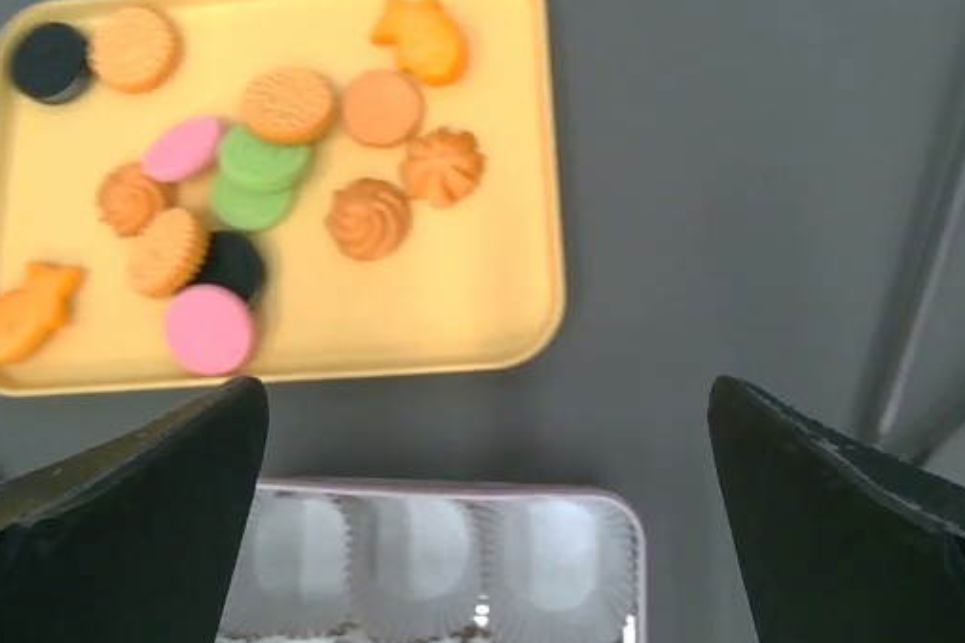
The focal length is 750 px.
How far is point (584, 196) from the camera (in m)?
0.372
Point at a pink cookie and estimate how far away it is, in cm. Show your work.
Location: (207, 323)
Endpoints: (209, 285), (209, 374)
Span in the image = 374 - 285 = 89 px
Physical span ≈ 4.3 cm
Distance from the camera = focal length × physical span / span in the image = 750 × 4.3 / 89 = 36.2 cm
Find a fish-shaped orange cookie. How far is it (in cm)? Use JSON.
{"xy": [18, 323], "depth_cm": 36.7}
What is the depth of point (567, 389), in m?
0.352
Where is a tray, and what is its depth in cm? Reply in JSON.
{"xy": [469, 296], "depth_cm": 36.6}
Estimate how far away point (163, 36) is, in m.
0.403
